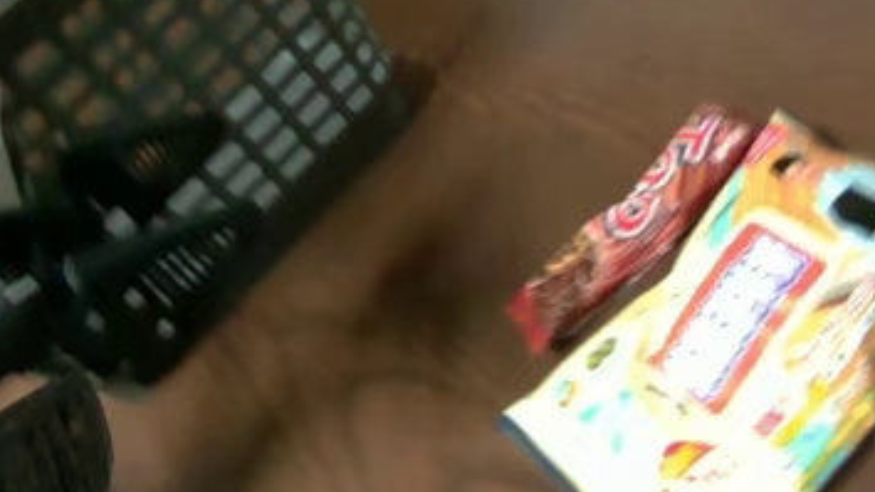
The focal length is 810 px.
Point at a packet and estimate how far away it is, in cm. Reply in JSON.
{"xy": [703, 414], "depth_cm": 33.7}
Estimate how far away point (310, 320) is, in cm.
55.7
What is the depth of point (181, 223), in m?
0.343
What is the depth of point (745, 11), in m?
0.556
